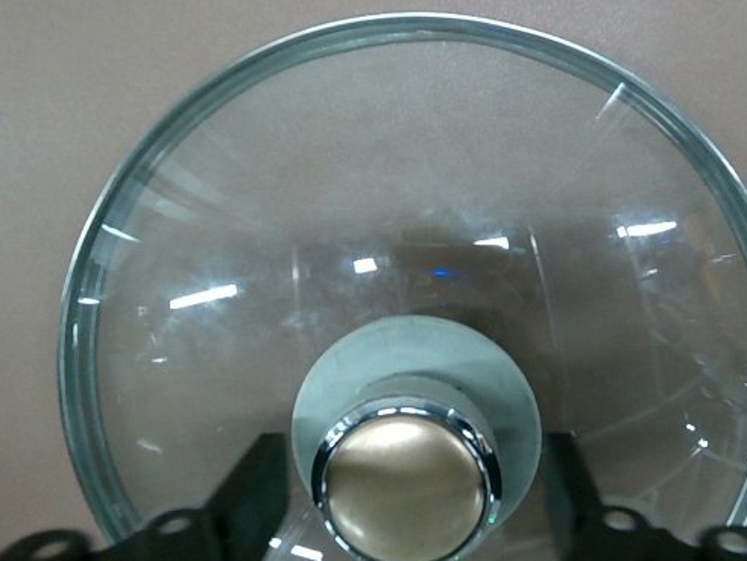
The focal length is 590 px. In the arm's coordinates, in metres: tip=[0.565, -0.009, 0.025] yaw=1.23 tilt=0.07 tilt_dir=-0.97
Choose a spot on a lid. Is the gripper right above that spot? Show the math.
Lid: at (418, 167)
Going straight down, the gripper lands at: (415, 457)
Error right in the image ≈ -0.001 m
Error up in the image ≈ 0.079 m
Image right, in the arm's axes = (cos(yaw), sin(yaw)) = (cos(1.23), sin(1.23)) = (0.334, 0.942)
Image up, in the arm's axes = (-sin(yaw), cos(yaw)) = (-0.942, 0.334)
Move = error right · image right + error up · image up = -0.001 · (0.334, 0.942) + 0.079 · (-0.942, 0.334) = (-0.075, 0.025) m
Goal = tip + move = (0.565, -0.009) + (-0.075, 0.025) = (0.490, 0.016) m
Length of the move = √((-0.075)² + 0.025²) = 0.079 m
Lined up (within 0.02 m)? 0.079 ≥ 0.02, so no
